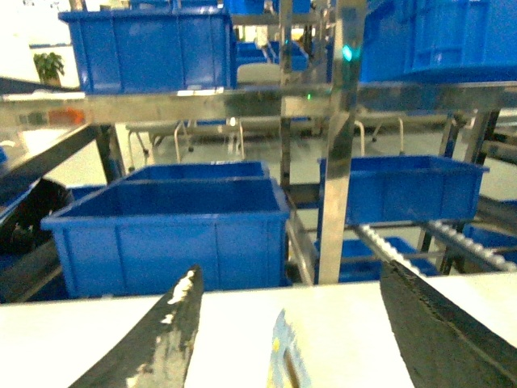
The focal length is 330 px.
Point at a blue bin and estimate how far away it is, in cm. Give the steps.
Location: (126, 240)
Endpoints: (55, 240), (285, 233)
Apparent span = sqrt((285 - 55)^2 + (240 - 233)^2) = 230 px
Real span: about 44.1 cm
Depth = focal length * real span / apparent span = 330 * 44.1 / 230 = 63.3 cm
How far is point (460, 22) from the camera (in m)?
0.43
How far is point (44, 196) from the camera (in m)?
1.08
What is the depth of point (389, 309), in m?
0.10
